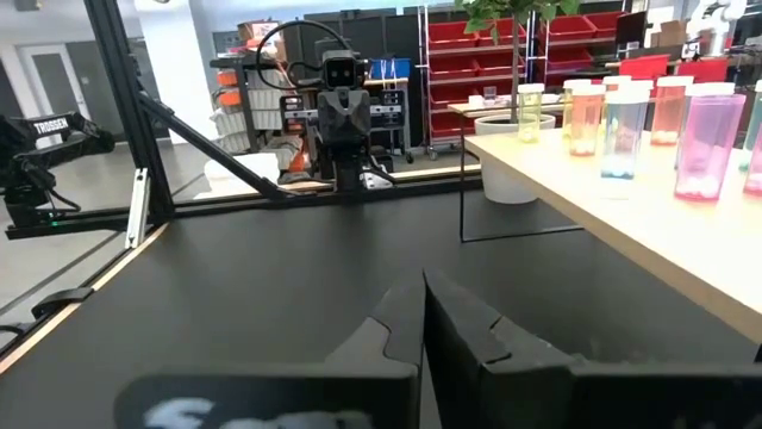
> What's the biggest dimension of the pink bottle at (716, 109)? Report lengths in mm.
63 mm
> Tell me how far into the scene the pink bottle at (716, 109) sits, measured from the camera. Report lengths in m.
0.215 m
